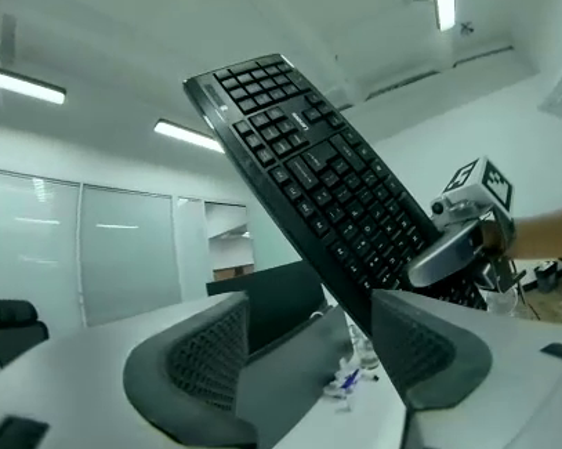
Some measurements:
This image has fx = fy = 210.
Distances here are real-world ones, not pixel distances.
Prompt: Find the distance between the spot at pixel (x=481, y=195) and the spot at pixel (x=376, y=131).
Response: The distance is about 3.19 m.

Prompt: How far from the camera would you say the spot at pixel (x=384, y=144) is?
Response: Depth: 2.68 m.

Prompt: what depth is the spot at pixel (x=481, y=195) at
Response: Roughly 0.17 m from the viewpoint.

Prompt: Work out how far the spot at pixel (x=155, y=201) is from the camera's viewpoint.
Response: Estimated at 2.75 m.

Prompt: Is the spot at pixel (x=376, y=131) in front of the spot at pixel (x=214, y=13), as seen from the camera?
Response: no

